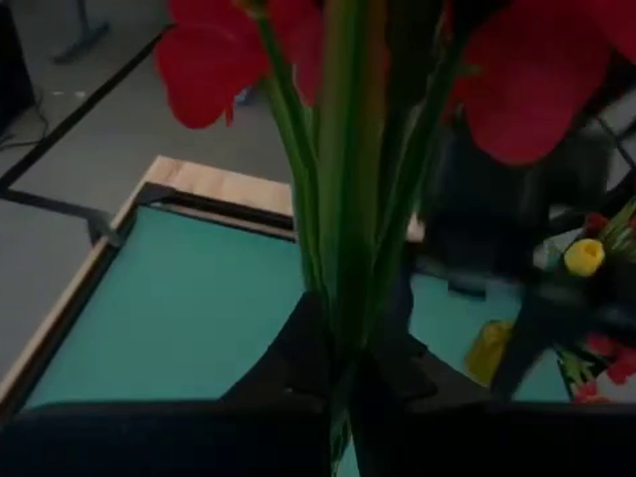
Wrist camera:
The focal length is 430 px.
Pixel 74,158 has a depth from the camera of 2.19 meters.
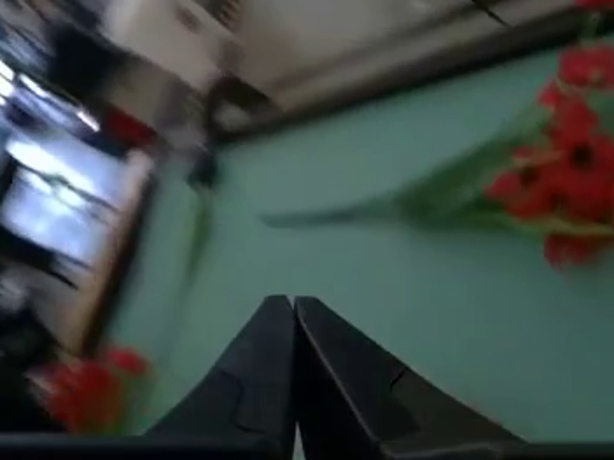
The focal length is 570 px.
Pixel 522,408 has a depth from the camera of 0.30 meters.
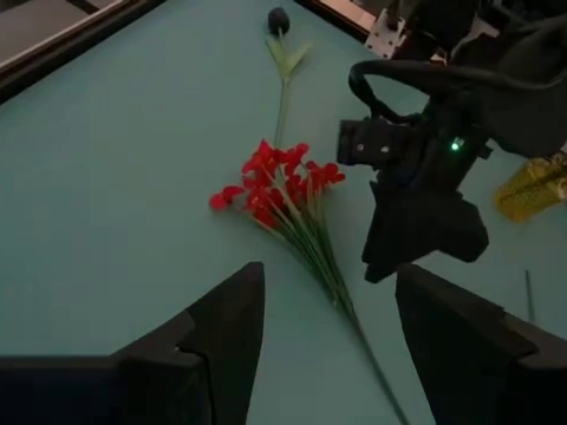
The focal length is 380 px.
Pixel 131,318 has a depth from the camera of 0.32 meters.
